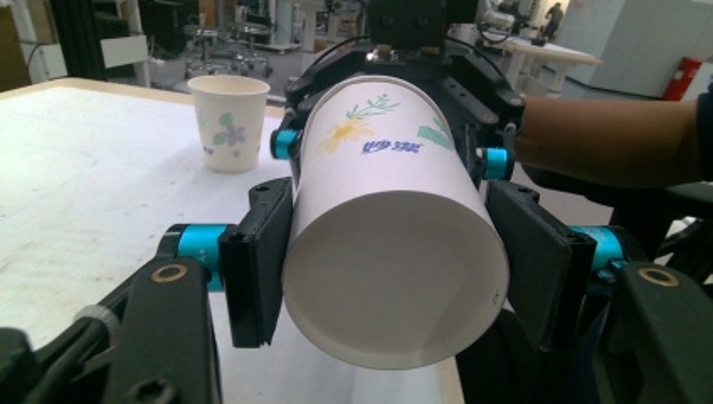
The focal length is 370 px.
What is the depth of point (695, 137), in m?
0.328
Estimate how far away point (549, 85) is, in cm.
287.1
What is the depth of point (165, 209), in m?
0.293
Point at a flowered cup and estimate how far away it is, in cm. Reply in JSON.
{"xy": [227, 123], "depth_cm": 33.0}
